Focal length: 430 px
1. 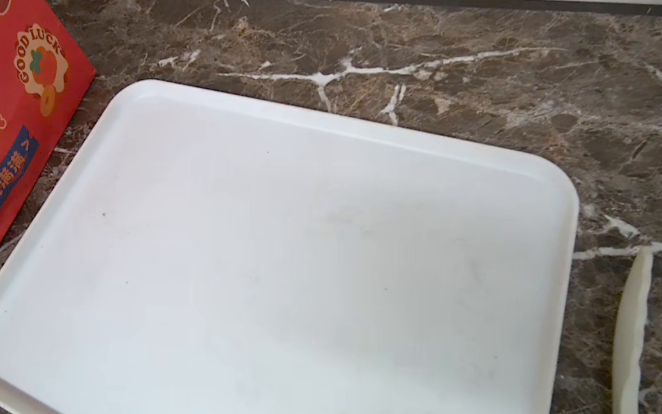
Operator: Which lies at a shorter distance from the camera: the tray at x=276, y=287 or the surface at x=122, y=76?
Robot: The tray at x=276, y=287.
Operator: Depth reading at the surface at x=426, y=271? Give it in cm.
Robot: 28.4 cm.
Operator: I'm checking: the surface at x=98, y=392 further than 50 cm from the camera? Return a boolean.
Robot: False
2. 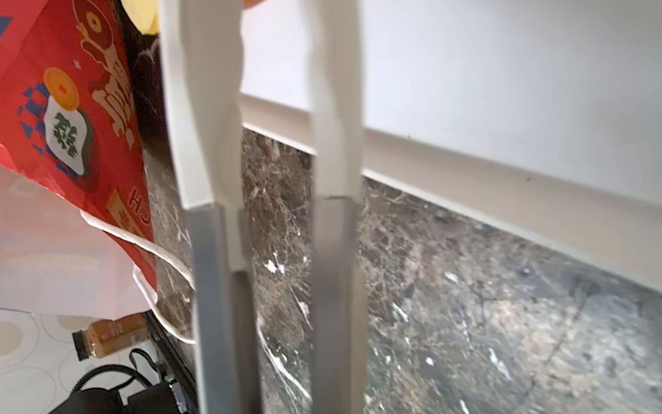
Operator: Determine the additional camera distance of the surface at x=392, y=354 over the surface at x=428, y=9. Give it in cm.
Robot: 4.9 cm.
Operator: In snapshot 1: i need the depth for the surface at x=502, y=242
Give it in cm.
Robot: 28.7 cm.
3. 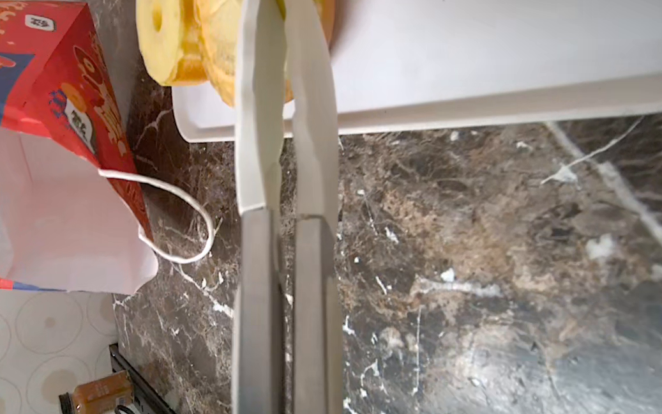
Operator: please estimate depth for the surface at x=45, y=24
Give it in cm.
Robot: 37.5 cm.
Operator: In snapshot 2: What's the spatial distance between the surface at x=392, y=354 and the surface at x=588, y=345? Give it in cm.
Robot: 8.0 cm.
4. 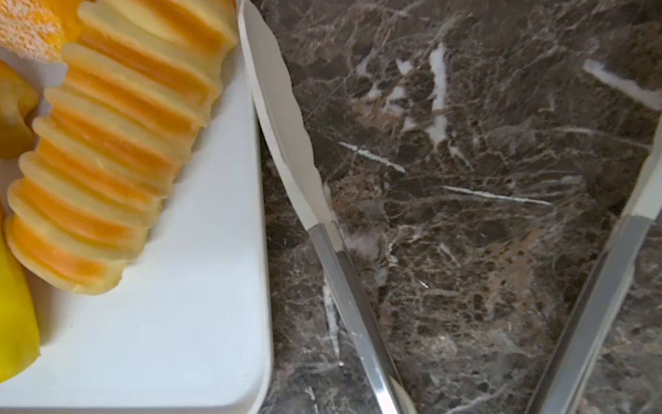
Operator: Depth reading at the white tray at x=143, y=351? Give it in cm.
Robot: 19.4 cm.
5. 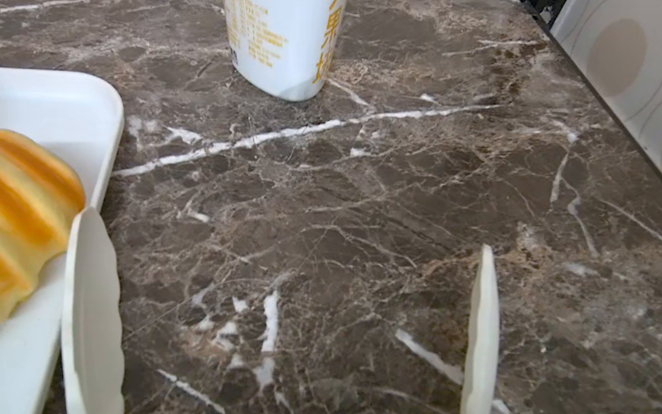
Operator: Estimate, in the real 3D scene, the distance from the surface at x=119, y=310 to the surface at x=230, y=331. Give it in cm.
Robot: 4.6 cm.
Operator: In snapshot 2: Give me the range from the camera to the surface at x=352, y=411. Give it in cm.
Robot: 7.6 cm.
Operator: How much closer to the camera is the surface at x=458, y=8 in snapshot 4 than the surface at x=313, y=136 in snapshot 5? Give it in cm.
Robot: 6.0 cm.
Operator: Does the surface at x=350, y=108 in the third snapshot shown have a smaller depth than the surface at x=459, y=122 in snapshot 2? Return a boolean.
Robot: False
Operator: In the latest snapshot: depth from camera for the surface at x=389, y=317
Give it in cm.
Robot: 18.4 cm.
